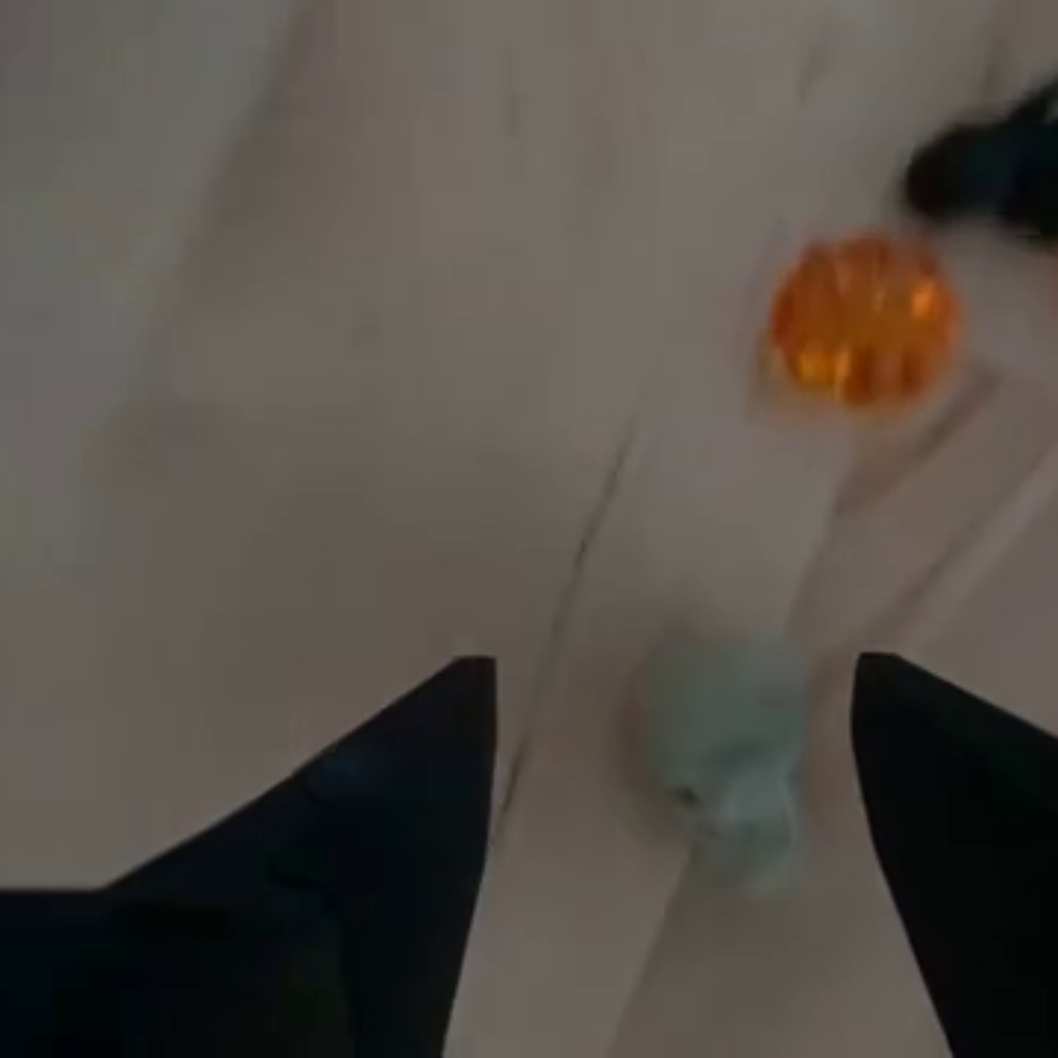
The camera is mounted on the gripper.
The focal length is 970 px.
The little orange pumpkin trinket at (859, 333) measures 0.9 inches across.
